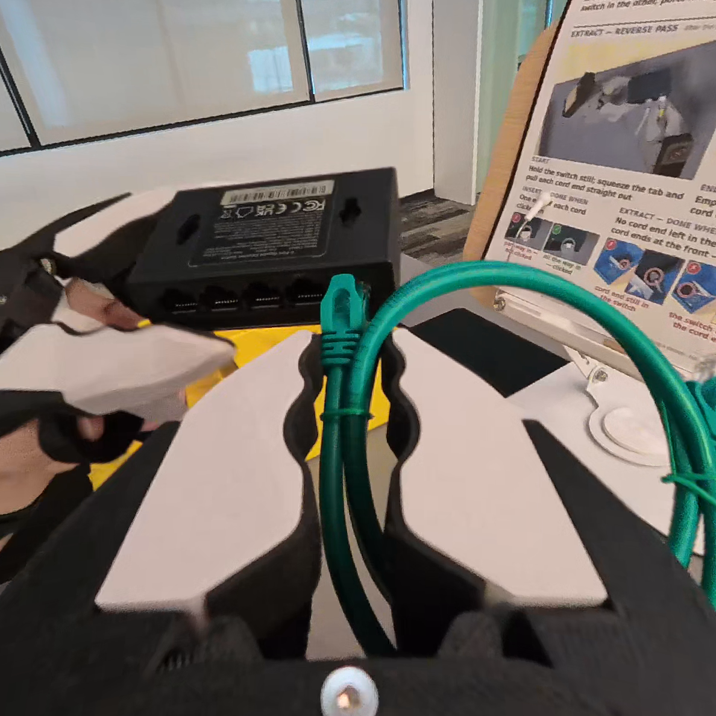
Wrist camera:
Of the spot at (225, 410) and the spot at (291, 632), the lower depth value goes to the spot at (225, 410).
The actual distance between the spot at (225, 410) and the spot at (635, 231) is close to 0.34 m.
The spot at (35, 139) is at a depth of 2.37 m.
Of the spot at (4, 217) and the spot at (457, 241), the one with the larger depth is the spot at (457, 241).
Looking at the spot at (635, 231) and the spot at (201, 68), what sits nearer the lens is the spot at (635, 231).
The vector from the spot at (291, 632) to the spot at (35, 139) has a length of 2.84 m.
